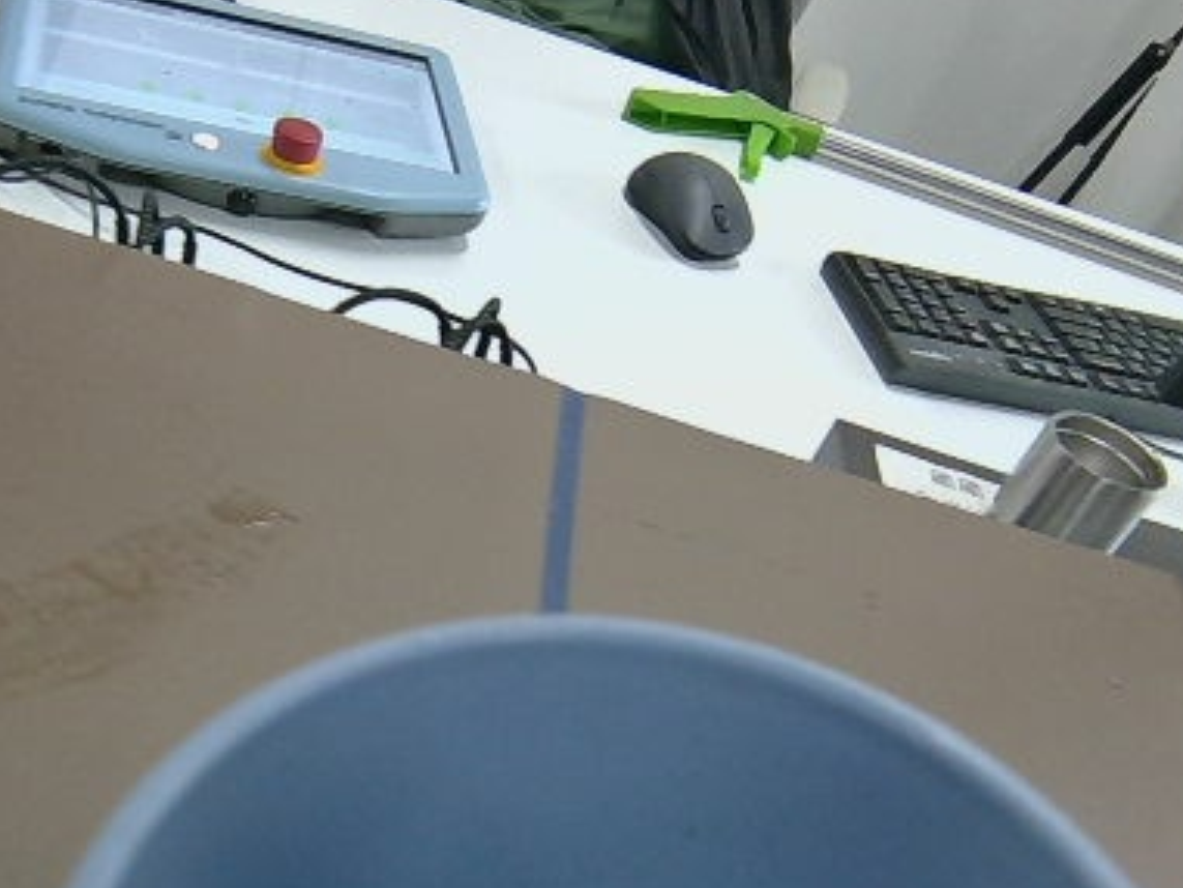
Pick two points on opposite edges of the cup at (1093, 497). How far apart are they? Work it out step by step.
Physical size ≈ 5.7 cm
Edge pixels: (1026, 450), (1135, 527)
Size in pixels = √((1135 - 1026)² + (527 - 450)²) = 133 px
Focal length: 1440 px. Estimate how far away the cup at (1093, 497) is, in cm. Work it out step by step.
Depth = focal length · physical size / size in pixels = 1440 · 5.7 / 133 = 61.7 cm
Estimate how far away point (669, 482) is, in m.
0.560
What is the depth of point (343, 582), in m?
0.466
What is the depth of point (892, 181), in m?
1.142
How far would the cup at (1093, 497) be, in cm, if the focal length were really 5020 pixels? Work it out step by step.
Depth = focal length · physical size / size in pixels = 5020 · 5.7 / 133 = 215.1 cm
